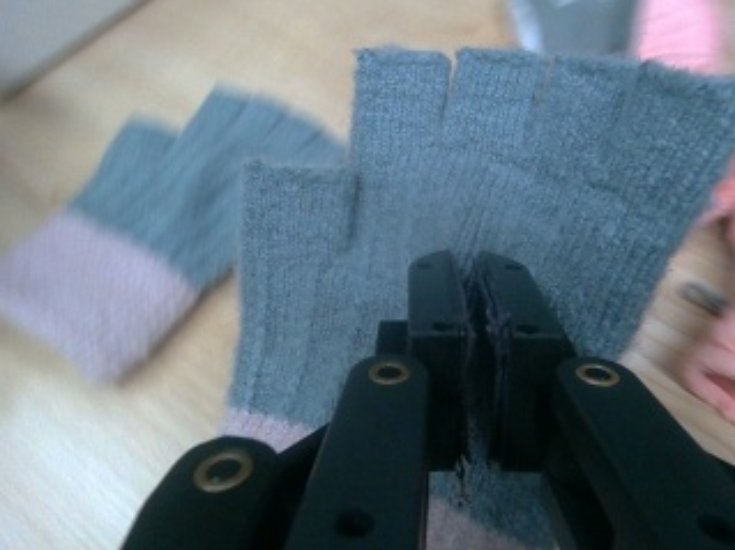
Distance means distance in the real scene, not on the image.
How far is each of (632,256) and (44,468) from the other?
0.219 metres

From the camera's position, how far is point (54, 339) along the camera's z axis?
21.1cm

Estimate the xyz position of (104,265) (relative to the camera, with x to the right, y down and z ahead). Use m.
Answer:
(-0.113, -0.004, 0.227)

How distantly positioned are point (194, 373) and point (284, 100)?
158 mm

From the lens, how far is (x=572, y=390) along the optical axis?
6.4 centimetres

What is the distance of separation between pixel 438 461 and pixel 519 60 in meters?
0.086

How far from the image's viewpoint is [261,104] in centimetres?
27.3

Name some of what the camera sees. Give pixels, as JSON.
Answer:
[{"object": "pink cuff", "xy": [266, 429]}]

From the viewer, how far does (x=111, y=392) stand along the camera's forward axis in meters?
0.214

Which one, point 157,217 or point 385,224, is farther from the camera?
point 157,217

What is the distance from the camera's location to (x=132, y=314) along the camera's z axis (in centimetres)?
21.9

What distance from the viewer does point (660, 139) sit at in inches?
3.53

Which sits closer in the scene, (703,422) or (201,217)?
(703,422)

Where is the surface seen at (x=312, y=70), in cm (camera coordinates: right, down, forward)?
(-3.1, -12.0, 29.5)

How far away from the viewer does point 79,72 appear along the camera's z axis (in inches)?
12.16

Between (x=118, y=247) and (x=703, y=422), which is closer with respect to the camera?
(x=703, y=422)

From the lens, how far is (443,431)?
76 mm

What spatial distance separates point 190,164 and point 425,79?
16.9cm
